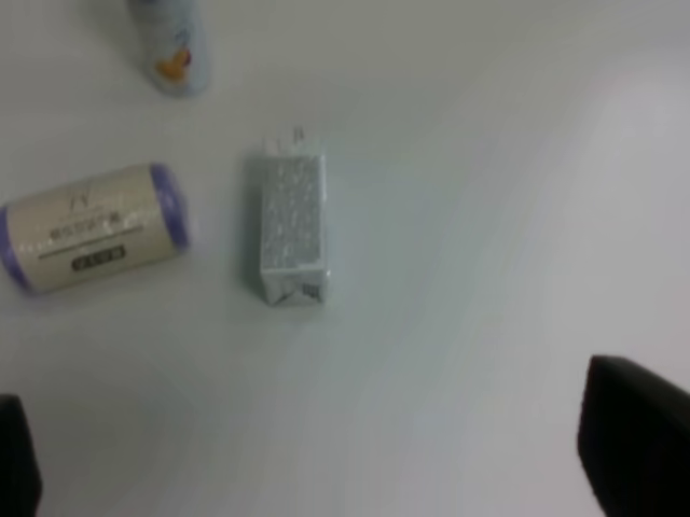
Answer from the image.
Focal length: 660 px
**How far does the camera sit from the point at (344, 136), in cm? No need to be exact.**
Approximately 53 cm.

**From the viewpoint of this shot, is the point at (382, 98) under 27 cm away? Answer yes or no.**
No.

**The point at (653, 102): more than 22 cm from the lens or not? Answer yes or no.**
Yes.

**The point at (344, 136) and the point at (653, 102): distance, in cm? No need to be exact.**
Approximately 25 cm.

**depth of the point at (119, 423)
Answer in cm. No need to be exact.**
Approximately 43 cm.

